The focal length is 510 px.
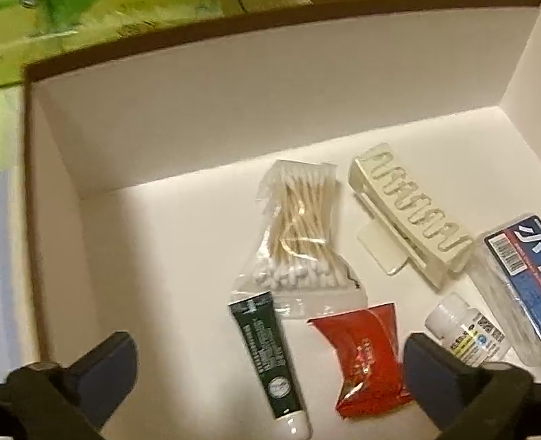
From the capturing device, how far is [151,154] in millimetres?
307

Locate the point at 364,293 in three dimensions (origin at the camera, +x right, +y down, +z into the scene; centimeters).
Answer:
(5.3, 4.1, 28.1)

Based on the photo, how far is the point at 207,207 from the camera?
31.9cm

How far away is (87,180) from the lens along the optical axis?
0.995 ft

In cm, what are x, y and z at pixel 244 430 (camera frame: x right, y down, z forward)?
(-1.3, 10.7, 24.4)

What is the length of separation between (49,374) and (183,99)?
0.209 meters

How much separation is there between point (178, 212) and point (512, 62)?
10.55 inches

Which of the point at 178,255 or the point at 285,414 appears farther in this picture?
the point at 178,255

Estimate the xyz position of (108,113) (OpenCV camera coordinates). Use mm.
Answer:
(-89, -59, 267)

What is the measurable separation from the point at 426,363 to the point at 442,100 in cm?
27.9

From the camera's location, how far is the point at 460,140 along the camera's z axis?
361 millimetres

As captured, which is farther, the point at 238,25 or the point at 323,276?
the point at 323,276

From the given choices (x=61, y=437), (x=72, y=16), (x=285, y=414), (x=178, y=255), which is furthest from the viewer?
(x=72, y=16)

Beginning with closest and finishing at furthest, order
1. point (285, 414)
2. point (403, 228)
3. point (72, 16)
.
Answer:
1. point (285, 414)
2. point (403, 228)
3. point (72, 16)

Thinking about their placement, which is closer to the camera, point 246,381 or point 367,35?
point 246,381

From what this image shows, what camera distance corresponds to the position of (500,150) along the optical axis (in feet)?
1.177

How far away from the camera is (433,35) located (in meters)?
0.298

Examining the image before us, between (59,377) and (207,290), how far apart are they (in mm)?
190

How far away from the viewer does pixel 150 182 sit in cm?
32.7

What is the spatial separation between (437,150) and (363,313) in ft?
0.502

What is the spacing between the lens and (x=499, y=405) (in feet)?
0.264

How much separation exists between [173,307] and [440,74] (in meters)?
0.235

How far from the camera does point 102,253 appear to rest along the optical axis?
0.295 m
